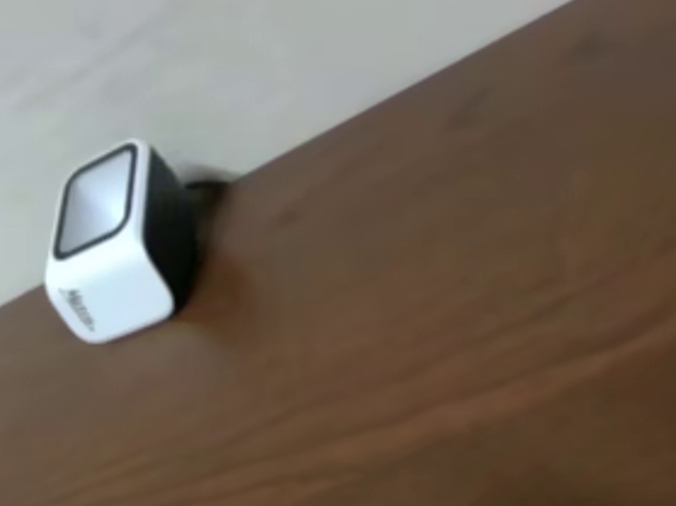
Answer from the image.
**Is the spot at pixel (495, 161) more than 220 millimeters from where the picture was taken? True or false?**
True

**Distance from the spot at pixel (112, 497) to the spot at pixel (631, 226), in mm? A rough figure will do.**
293 millimeters

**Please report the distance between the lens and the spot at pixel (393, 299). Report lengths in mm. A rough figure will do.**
416 millimeters

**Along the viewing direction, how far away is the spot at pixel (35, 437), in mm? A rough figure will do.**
499 millimeters

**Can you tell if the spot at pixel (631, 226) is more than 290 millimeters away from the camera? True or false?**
True

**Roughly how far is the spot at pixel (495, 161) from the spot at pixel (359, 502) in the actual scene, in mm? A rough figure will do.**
225 millimeters

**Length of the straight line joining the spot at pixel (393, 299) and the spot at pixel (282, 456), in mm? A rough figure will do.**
102 millimeters

